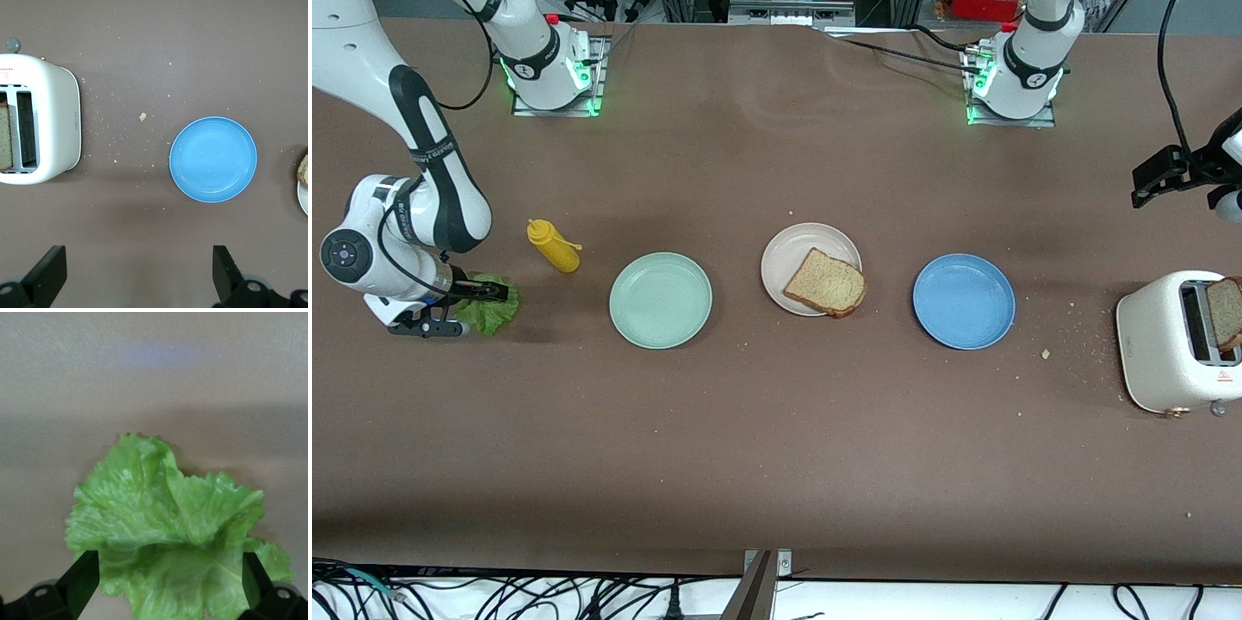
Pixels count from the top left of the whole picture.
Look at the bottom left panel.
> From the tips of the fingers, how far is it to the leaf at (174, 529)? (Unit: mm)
24 millimetres
